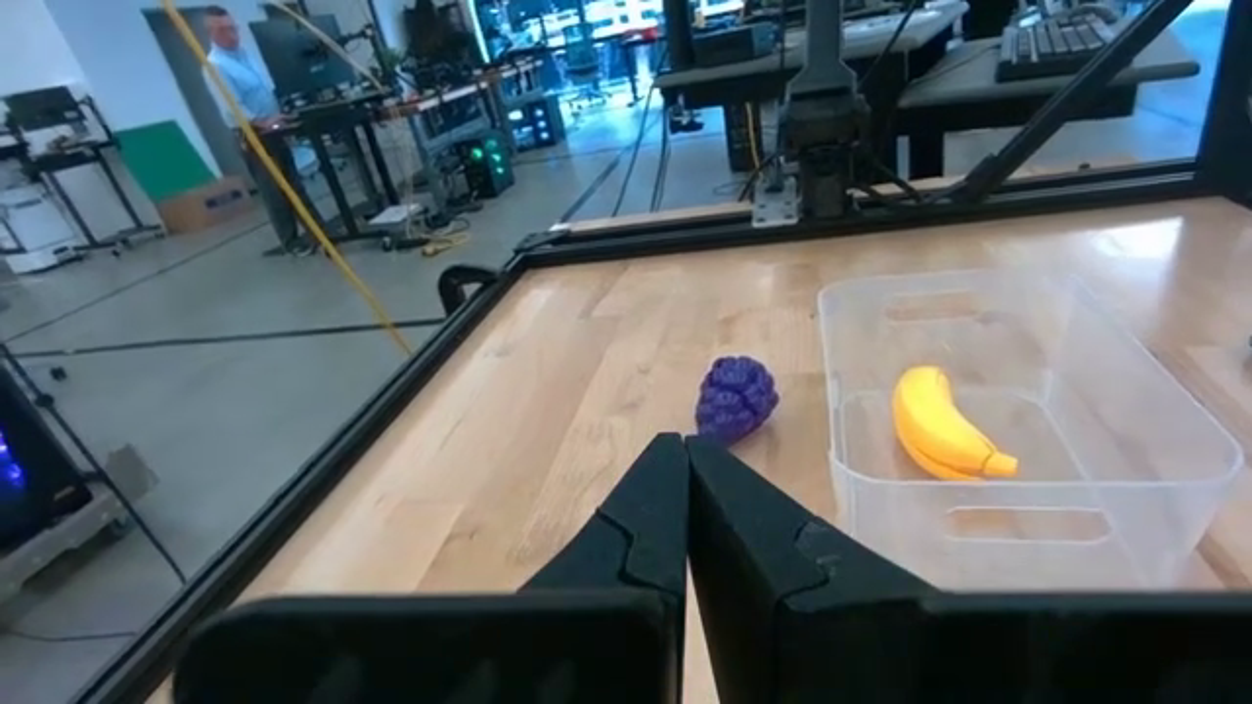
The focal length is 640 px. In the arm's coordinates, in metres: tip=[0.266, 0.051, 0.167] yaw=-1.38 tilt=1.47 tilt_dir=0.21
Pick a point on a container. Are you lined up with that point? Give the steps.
Container: at (1006, 331)
Spot straight below the gripper: below the picture
Gap right in the picture ≈ 0.205 m
Gap up in the picture ≈ 0.277 m
Picture right, in the arm's axes = (cos(yaw), sin(yaw)) = (cos(-1.38), sin(-1.38)) = (0.190, -0.982)
Picture up, in the arm's axes = (-sin(yaw), cos(yaw)) = (0.982, 0.190)
Move = gap right × picture right + gap up × picture up = 0.205 × (0.190, -0.982) + 0.277 × (0.982, 0.190) = (0.311, -0.149) m
Goal = tip + move = (0.266, 0.051) + (0.311, -0.149) = (0.577, -0.098) m
Length of the move = √(0.311² + (-0.149)²) = 0.345 m
Lined up (within 0.02 m)? 0.345 ≥ 0.02, so no
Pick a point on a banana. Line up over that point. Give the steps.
Banana: at (949, 448)
Spot straight below the gripper: below the picture
Gap right in the picture ≈ 0.126 m
Gap up in the picture ≈ 0.176 m
Picture right, in the arm's axes = (cos(yaw), sin(yaw)) = (cos(-1.38), sin(-1.38)) = (0.190, -0.982)
Picture up, in the arm's axes = (-sin(yaw), cos(yaw)) = (0.982, 0.190)
Move = gap right × picture right + gap up × picture up = 0.126 × (0.190, -0.982) + 0.176 × (0.982, 0.190) = (0.197, -0.090) m
Goal = tip + move = (0.266, 0.051) + (0.197, -0.090) = (0.463, -0.039) m
Length of the move = √(0.197² + (-0.090)²) = 0.217 m
Lined up before the move (within 0.02 m)? 0.217 ≥ 0.02, so no
